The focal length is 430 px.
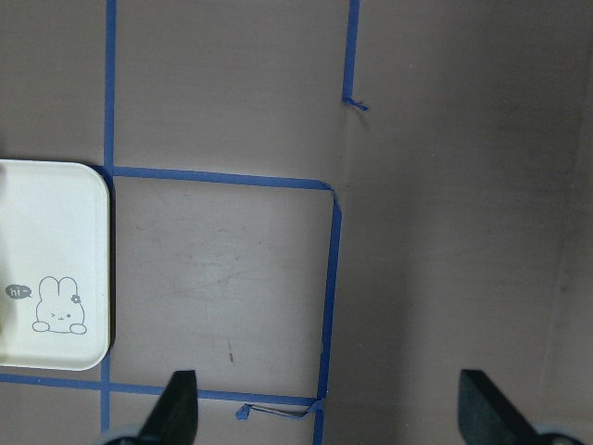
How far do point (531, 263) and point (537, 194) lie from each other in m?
0.073

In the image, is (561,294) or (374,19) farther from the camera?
(561,294)

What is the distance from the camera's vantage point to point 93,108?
43.9 centimetres

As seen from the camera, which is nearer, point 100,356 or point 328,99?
point 328,99

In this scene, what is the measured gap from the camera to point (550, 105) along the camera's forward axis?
1.411ft

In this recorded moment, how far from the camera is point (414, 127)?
1.428 ft

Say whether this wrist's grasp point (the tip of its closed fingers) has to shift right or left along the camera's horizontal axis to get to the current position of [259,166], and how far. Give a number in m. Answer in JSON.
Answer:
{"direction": "left", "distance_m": 0.053}

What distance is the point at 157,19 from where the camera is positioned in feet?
1.401

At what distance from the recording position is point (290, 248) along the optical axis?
17.88 inches

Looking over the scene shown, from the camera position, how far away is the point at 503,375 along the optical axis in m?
0.468

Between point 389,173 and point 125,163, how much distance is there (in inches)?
10.76

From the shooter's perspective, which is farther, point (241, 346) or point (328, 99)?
point (241, 346)

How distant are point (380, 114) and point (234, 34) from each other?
16.5 centimetres

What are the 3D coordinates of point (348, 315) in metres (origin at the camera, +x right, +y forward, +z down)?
(0.054, 0.462, 0.098)

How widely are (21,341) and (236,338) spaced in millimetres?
237

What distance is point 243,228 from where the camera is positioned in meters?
0.452

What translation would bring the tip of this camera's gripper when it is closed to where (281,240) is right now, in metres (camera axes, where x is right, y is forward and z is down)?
(-0.031, 0.293, -0.040)

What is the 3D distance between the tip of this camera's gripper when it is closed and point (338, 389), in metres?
0.339

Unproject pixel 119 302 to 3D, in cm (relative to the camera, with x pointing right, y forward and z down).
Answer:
(-19.4, 46.6, 8.5)

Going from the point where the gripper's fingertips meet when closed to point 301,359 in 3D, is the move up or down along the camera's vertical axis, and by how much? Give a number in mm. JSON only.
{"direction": "down", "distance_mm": 90}

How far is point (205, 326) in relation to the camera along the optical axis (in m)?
0.467

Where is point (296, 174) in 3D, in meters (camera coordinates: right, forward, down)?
(-0.003, 0.444, -0.051)

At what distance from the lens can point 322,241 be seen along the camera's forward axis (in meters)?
0.453

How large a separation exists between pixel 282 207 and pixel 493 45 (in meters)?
0.264

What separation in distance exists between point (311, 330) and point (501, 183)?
251 mm
